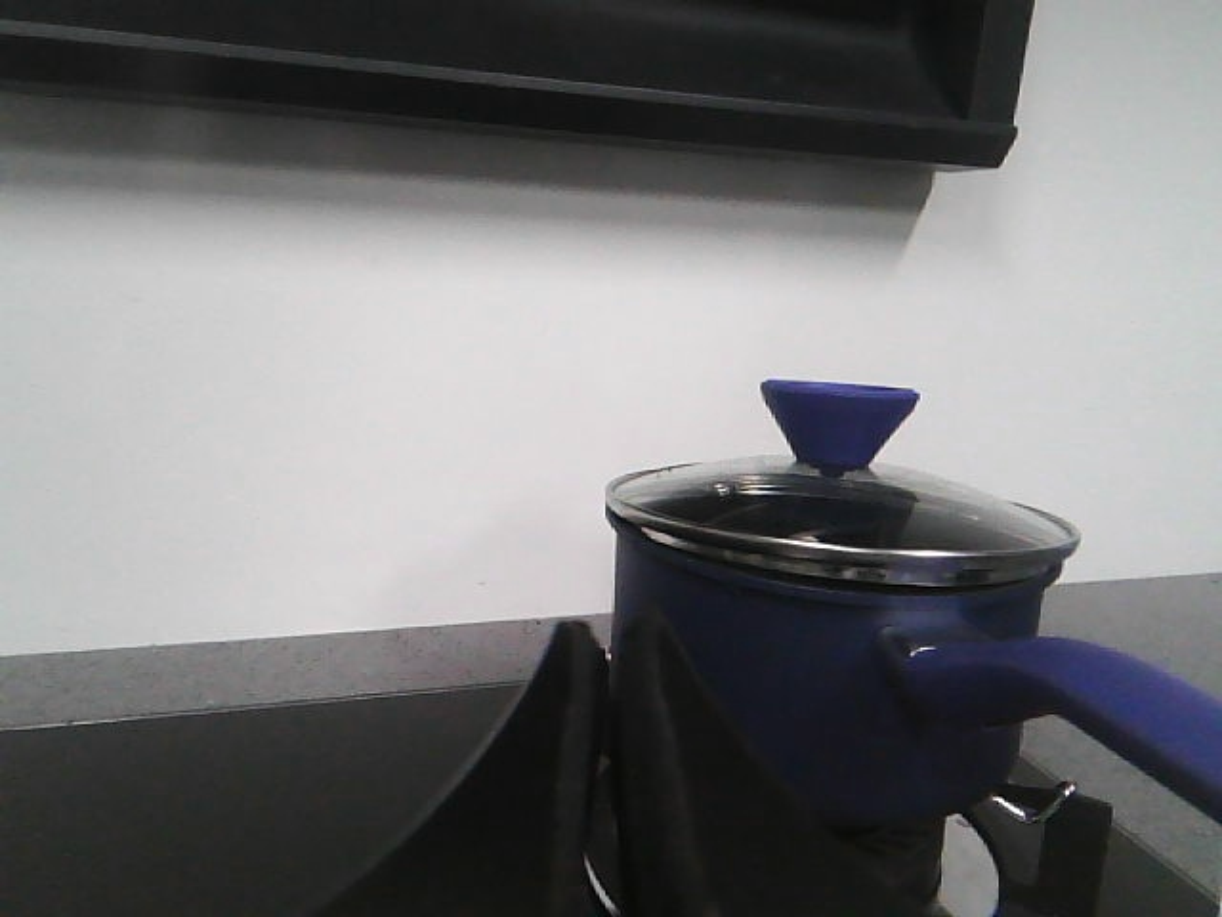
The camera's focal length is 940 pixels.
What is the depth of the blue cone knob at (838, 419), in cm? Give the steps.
Real size ~ 3.5 cm
Edges: (835, 475), (840, 383)
Size in the image = sqrt((840 - 835)**2 + (475 - 383)**2) = 92 px
Distance from the camera = focal length * real size / size in the image = 940 * 3.5 / 92 = 35.8 cm
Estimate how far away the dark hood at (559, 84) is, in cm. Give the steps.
Real size ~ 52.2 cm
Edges: (39, 84), (1020, 84)
Size in the image = 1020 - 39 = 981 px
Distance from the camera = focal length * real size / size in the image = 940 * 52.2 / 981 = 50.0 cm
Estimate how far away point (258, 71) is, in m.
0.451
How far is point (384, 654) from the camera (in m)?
0.556
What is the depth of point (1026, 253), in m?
0.670
